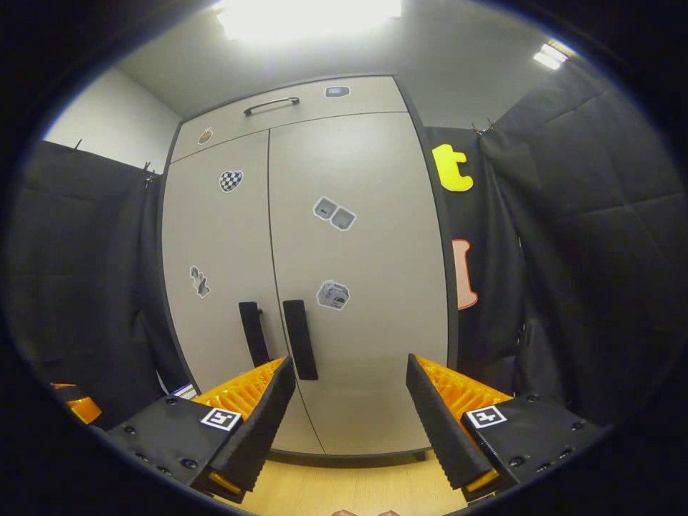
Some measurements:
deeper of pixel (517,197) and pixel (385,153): pixel (517,197)
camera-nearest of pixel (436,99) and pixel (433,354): pixel (433,354)
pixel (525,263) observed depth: 66.7 cm
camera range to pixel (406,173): 31.0 cm
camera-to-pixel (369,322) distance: 31.0 cm
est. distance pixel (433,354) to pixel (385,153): 35.3 cm
